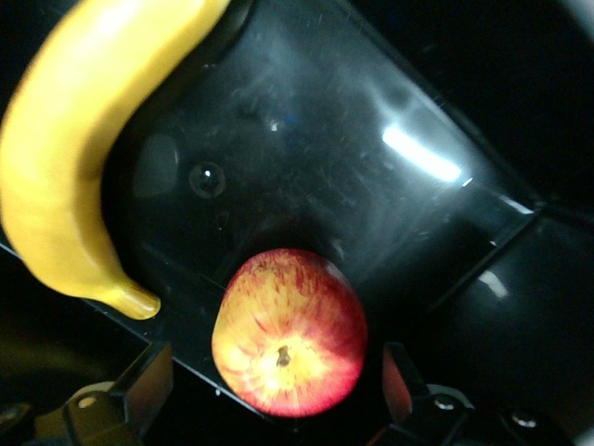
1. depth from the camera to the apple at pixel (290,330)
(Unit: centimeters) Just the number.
14.1
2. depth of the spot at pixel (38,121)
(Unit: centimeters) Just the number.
14.3
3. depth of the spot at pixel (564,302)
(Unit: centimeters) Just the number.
15.4
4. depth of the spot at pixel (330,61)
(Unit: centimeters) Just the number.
17.4
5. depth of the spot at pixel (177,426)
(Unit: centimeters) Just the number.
20.5
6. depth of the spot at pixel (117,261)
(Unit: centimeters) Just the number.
19.2
